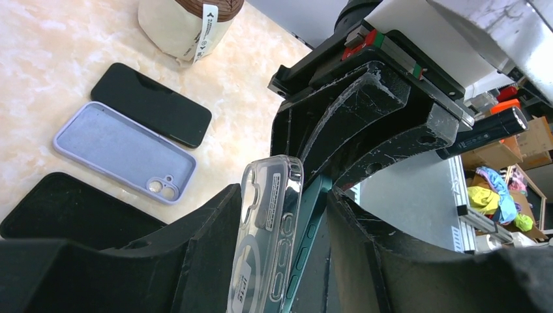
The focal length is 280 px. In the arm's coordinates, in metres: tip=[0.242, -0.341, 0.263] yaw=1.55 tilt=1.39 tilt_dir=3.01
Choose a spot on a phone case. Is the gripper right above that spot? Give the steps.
Phone case: pixel (100, 139)
Where the gripper would land: (280, 193)
Gap right in the picture ≈ -0.108 m
Gap up in the picture ≈ 0.120 m
Picture right, in the arm's axes = (cos(yaw), sin(yaw)) = (cos(1.55), sin(1.55)) = (0.021, 1.000)
Picture up, in the arm's axes = (-sin(yaw), cos(yaw)) = (-1.000, 0.021)
Move = gap right · picture right + gap up · picture up = -0.108 · (0.021, 1.000) + 0.120 · (-1.000, 0.021) = (-0.122, -0.105) m
New position = tip + move = (0.242, -0.341) + (-0.122, -0.105) = (0.120, -0.446) m
Distance to move = √((-0.122)² + (-0.105)²) = 0.161 m
Lined up (within 0.02 m)? 0.161 ≥ 0.02, so no
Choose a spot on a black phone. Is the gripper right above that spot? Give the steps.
Black phone: pixel (154, 105)
Where the gripper would land: (280, 193)
Gap right in the picture ≈ -0.060 m
Gap up in the picture ≈ 0.188 m
Picture right, in the arm's axes = (cos(yaw), sin(yaw)) = (cos(1.55), sin(1.55)) = (0.021, 1.000)
Picture up, in the arm's axes = (-sin(yaw), cos(yaw)) = (-1.000, 0.021)
Move = gap right · picture right + gap up · picture up = -0.060 · (0.021, 1.000) + 0.188 · (-1.000, 0.021) = (-0.189, -0.056) m
New position = tip + move = (0.242, -0.341) + (-0.189, -0.056) = (0.053, -0.397) m
Distance to move = √((-0.189)² + (-0.056)²) = 0.197 m
Lined up (within 0.02 m)? 0.197 ≥ 0.02, so no
